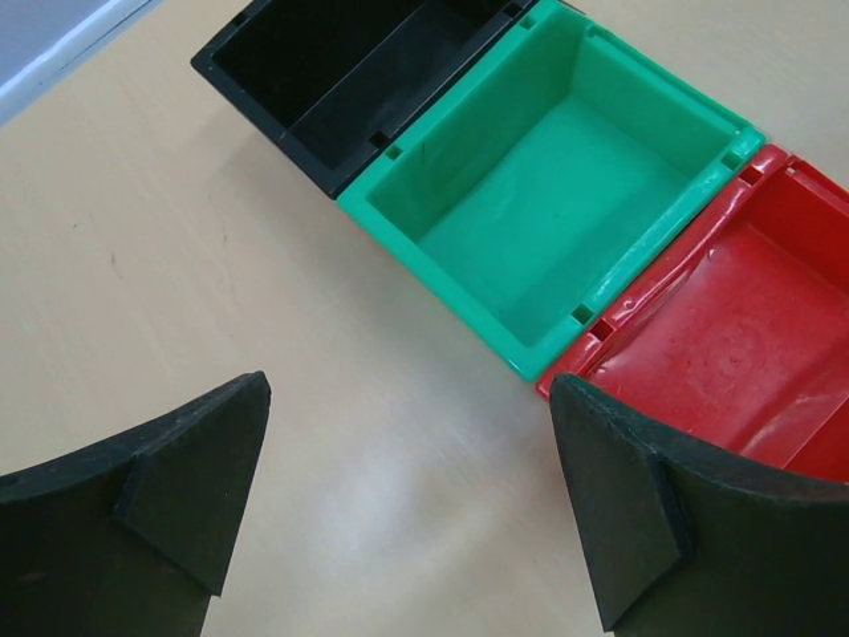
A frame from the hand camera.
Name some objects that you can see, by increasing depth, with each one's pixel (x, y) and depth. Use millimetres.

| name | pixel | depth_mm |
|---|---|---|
| red plastic bin | [735, 339] | 264 |
| green plastic bin | [533, 193] | 299 |
| black plastic bin | [332, 84] | 334 |

